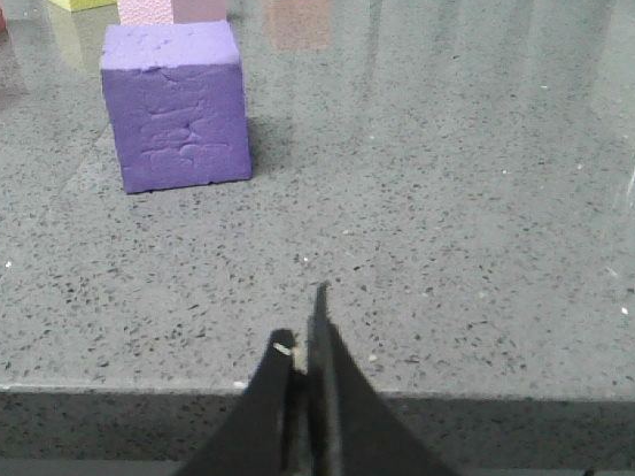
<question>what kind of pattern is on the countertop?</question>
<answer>dark speckles on grey</answer>
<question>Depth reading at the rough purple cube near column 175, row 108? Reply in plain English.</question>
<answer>In camera coordinates, the rough purple cube near column 175, row 108 has a depth of 9 inches.</answer>
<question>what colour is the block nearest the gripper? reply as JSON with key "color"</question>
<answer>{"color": "purple"}</answer>
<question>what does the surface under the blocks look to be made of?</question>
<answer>stone, likely granite</answer>
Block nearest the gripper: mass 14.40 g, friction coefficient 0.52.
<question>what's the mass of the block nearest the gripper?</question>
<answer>Its mass is 14.40 g.</answer>
